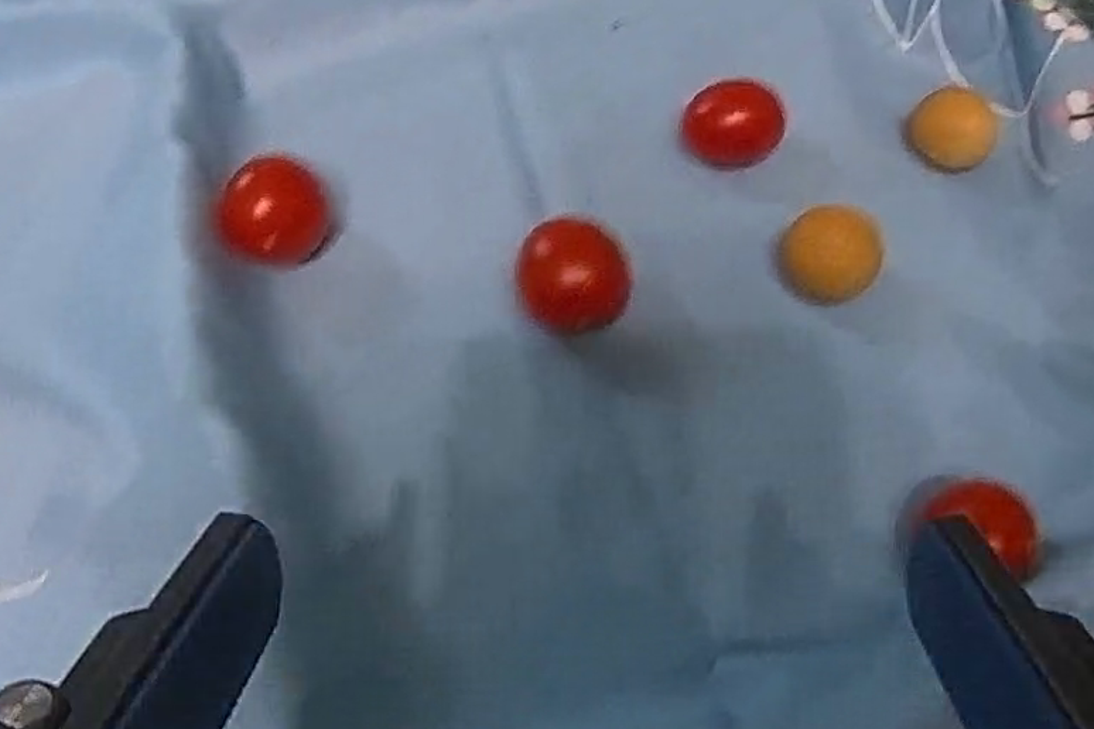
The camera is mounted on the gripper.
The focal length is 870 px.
> Numbering them 1 and 2 from the right in this photo, which gets number 1, the small orange ball-shaped fruit located at (827, 256) or the red cherry tomato located at (575, 281)?
the small orange ball-shaped fruit
> If a box is put right beside the red cherry tomato located at (575, 281) on its right-hand side in the picture, is it horizontally closer to the small orange ball-shaped fruit located at (827, 256) than the red cherry tomato located at (575, 281) is?
yes
